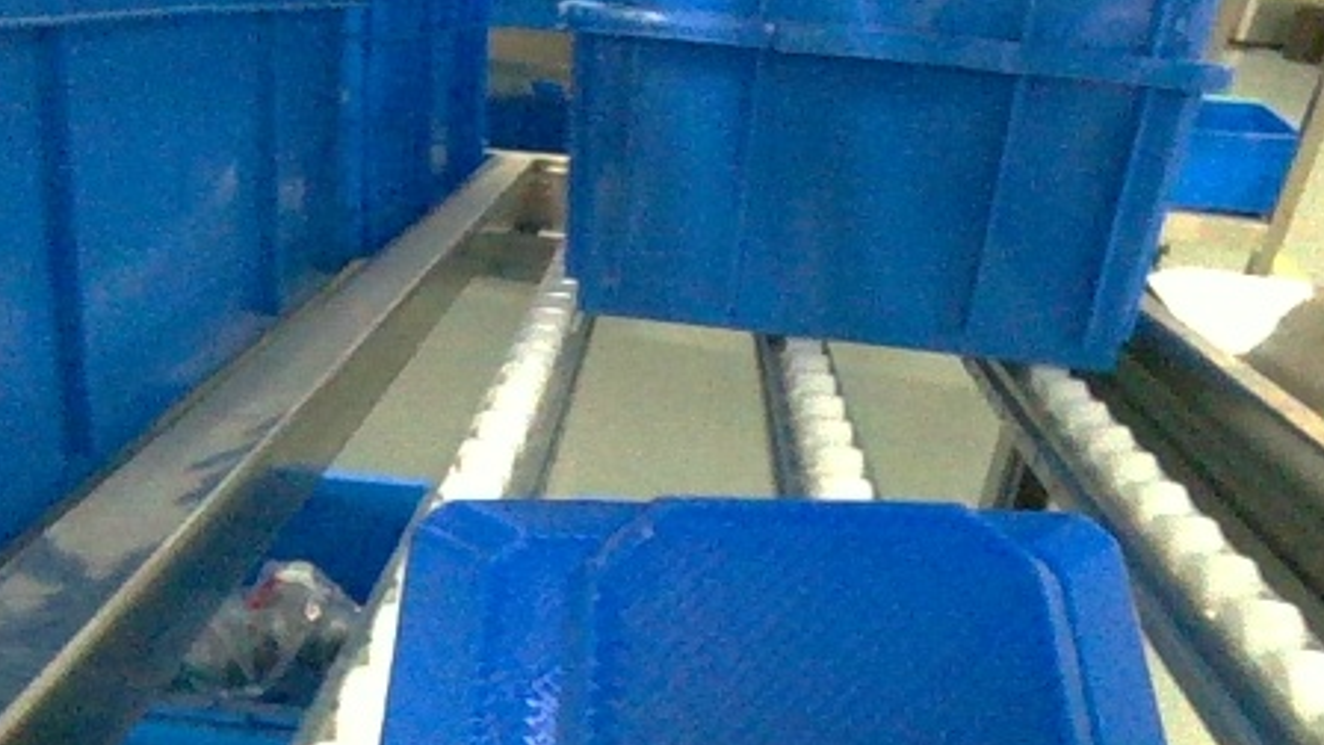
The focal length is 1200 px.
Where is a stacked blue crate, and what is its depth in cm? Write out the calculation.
Position in the image: (908, 75)
Endpoints: (565, 6), (1220, 78)
Span in the image = √((1220 - 565)² + (78 - 6)²) = 659 px
Physical span ≈ 33.7 cm
Depth = focal length · physical span / span in the image = 1200 · 33.7 / 659 = 61.4 cm
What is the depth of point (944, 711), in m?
0.067
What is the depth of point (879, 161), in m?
0.644
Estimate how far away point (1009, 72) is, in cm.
61.3
